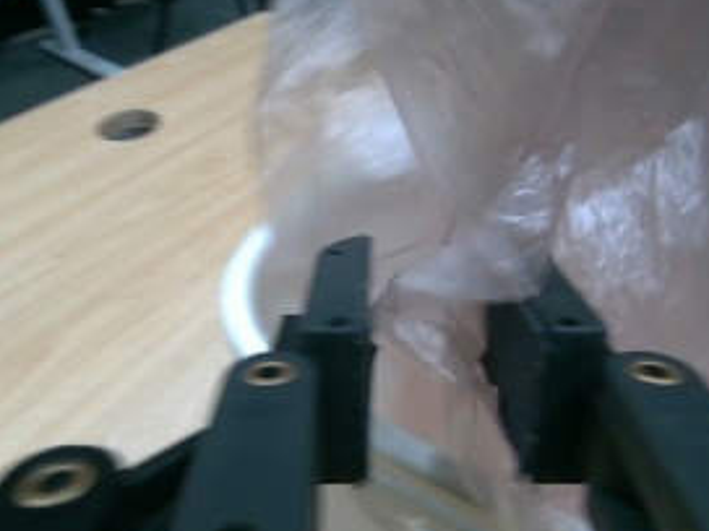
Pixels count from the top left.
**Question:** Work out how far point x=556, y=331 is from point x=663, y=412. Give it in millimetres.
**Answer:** About 17 mm.

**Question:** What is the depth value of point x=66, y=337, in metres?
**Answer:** About 0.318 m.

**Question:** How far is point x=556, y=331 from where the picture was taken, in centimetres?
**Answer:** About 7.6 cm.

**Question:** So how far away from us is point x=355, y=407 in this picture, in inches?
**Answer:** About 3.2 in.

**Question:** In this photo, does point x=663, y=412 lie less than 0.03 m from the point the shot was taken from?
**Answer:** No.

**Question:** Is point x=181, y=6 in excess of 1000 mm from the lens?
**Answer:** Yes.

